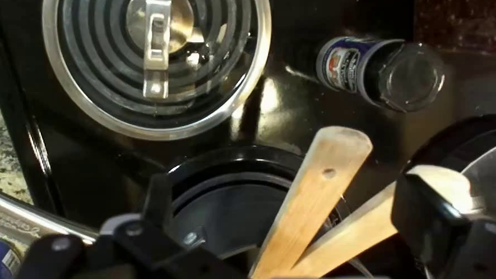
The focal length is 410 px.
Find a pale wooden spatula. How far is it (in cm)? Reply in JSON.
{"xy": [341, 148], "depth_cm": 19.3}
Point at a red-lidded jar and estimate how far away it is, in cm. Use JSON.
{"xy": [490, 10], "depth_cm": 27.5}
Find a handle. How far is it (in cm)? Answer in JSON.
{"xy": [12, 216], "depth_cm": 25.1}
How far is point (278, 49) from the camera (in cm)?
36.4
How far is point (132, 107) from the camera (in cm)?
34.6
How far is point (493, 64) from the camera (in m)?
0.394
